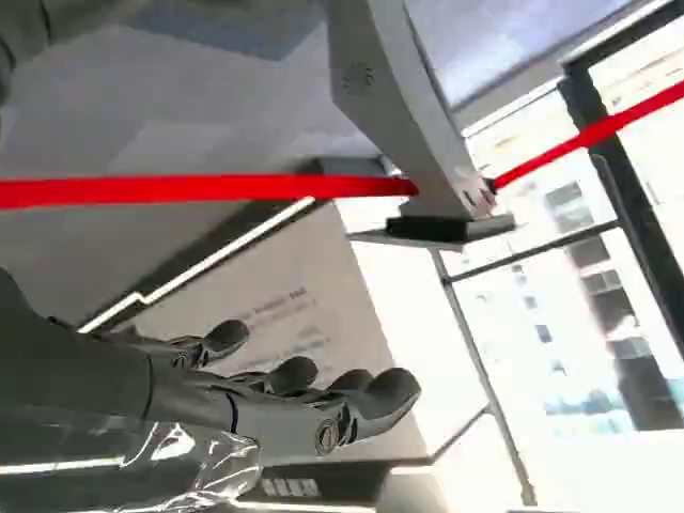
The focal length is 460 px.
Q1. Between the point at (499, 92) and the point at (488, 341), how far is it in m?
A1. 1.90 metres

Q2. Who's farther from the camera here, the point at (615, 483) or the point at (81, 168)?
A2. The point at (615, 483)

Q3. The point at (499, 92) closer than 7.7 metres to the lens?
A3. Yes

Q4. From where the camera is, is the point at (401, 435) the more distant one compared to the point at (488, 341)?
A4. No

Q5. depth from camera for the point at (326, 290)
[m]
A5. 3.30 metres

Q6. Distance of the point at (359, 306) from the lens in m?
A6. 3.15 metres

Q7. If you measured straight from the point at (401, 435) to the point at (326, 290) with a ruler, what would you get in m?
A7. 1.13 metres

